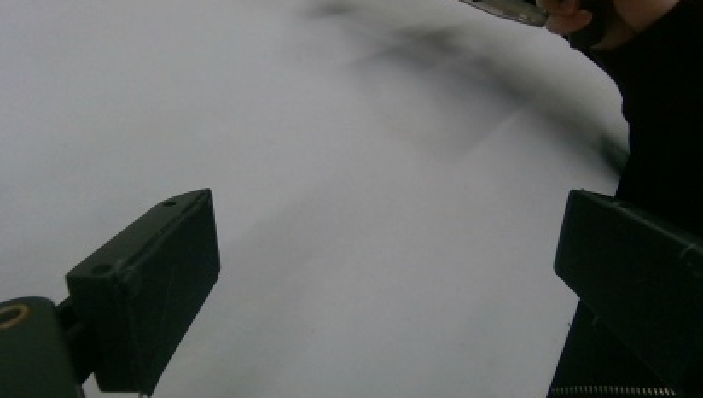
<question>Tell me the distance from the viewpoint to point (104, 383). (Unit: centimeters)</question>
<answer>6.4 cm</answer>
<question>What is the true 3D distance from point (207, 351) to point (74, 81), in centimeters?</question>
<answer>15.0 cm</answer>
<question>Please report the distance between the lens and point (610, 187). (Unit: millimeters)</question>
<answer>335 mm</answer>
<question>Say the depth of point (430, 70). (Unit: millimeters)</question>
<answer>321 mm</answer>
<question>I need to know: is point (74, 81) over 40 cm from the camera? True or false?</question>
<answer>false</answer>
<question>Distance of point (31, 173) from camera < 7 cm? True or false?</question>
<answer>false</answer>
